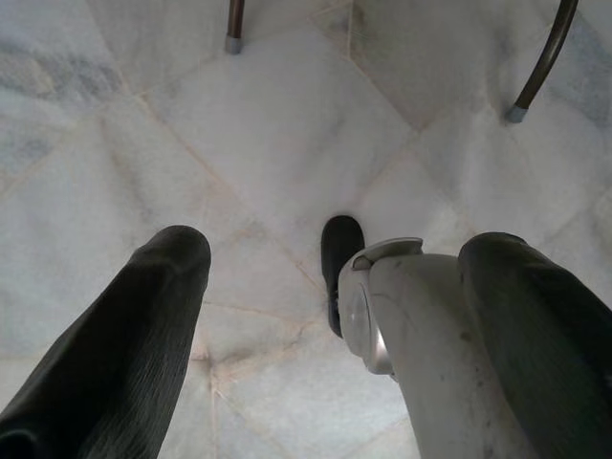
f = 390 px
- Say the depth of the surface at column 509, row 208.
A: 13 inches B: 60 inches C: 22 inches D: 36 inches
- C
- How far away does the surface at column 229, row 255 sit from the point where this was shot?
A: 64 inches B: 22 inches C: 31 inches D: 45 inches
- B
- How far off is the surface at column 148, row 145 from whoever took this picture?
A: 54 inches B: 21 inches C: 86 inches D: 34 inches
- B
- Depth estimate for the surface at column 274, row 367, please.
A: 22 inches B: 38 inches C: 13 inches D: 8 inches
- A
- how far away is the surface at column 425, row 120 from the camera in this shot
A: 11 inches B: 44 inches C: 5 inches D: 22 inches
- D
- If I'm looking through this camera, how far away is the surface at column 74, row 257?
A: 15 inches B: 21 inches C: 11 inches
- B
- distance camera the surface at column 329, row 324
A: 35 inches B: 55 inches C: 22 inches
- C
